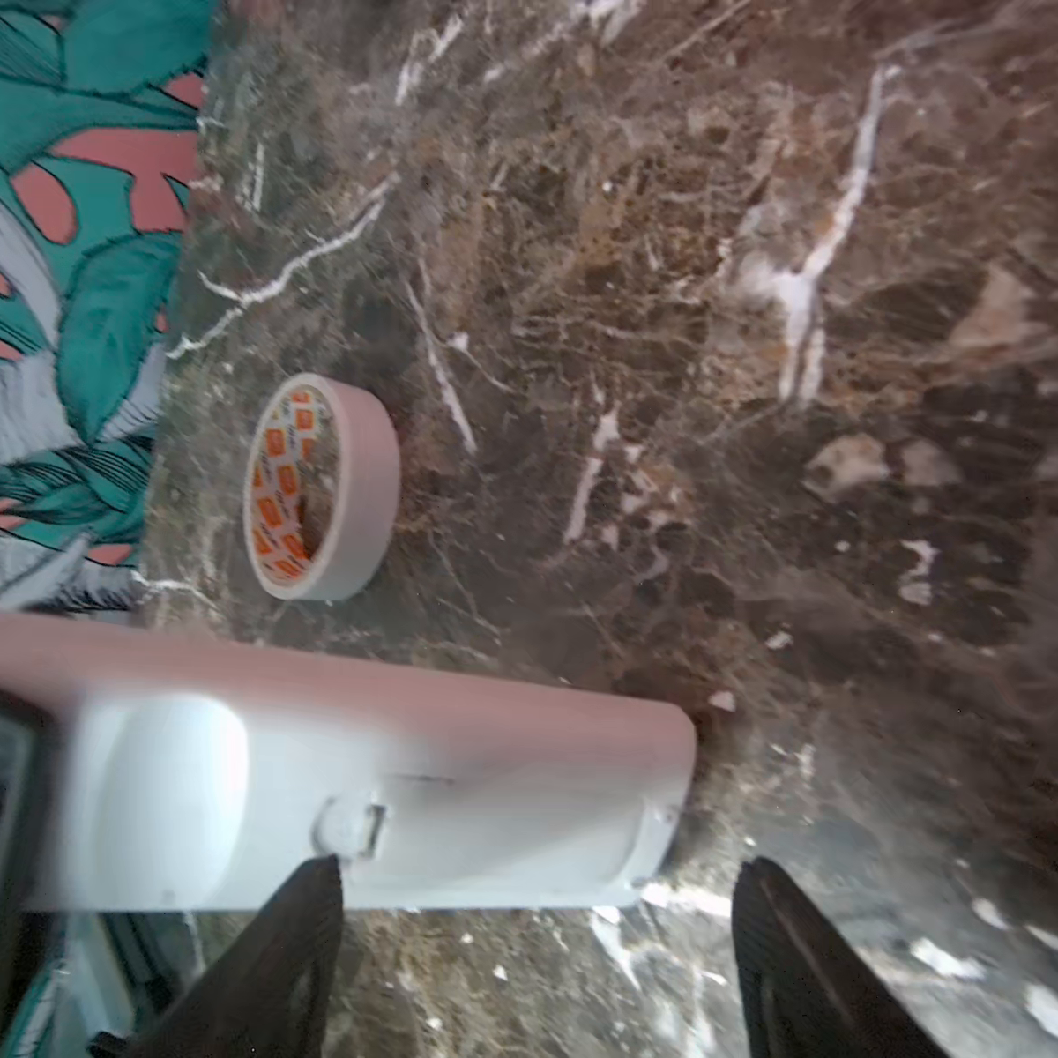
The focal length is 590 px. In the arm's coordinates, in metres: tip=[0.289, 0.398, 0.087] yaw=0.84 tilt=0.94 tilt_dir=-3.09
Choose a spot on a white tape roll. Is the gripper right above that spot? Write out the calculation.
White tape roll: pixel (289, 457)
Going straight down, the gripper lands at: (725, 802)
Gap right in the picture ≈ -0.208 m
Gap up in the picture ≈ 0.120 m
Picture right, in the arm's axes = (cos(yaw), sin(yaw)) = (cos(0.84), sin(0.84)) = (0.667, 0.745)
Picture up, in the arm's axes = (-sin(yaw), cos(yaw)) = (-0.745, 0.667)
Move = gap right × picture right + gap up × picture up = -0.208 × (0.667, 0.745) + 0.120 × (-0.745, 0.667) = (-0.228, -0.075) m
Target = tip + move = (0.289, 0.398) + (-0.228, -0.075) = (0.061, 0.323) m
Distance to move = √((-0.228)² + (-0.075)²) = 0.240 m
Lined up (within 0.02 m)? 0.240 ≥ 0.02, so no
